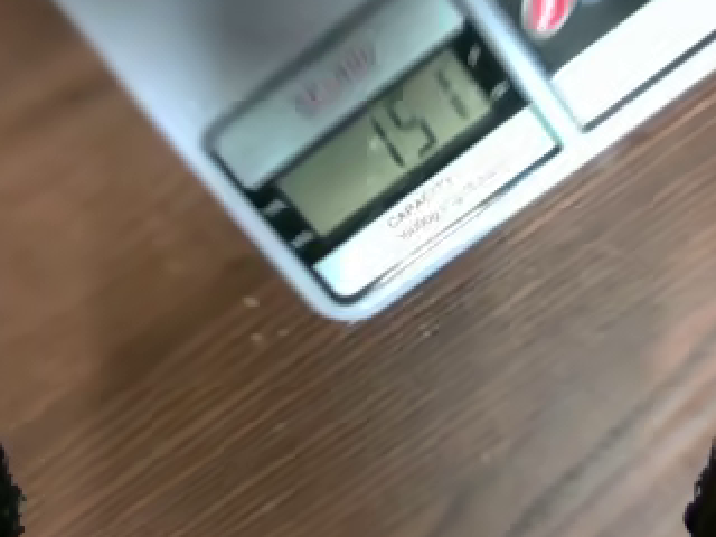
For the fingers to point straight at the scale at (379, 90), how much horizontal and vertical travel is needed?
A: 0.3 cm right / 2.4 cm up B: 0.3 cm right / 2.4 cm down
Answer: A
How much more forward travel do the fingers need to be level with the scale?
A: 9.5 cm B: 18.6 cm C: 4.9 cm
Answer: A
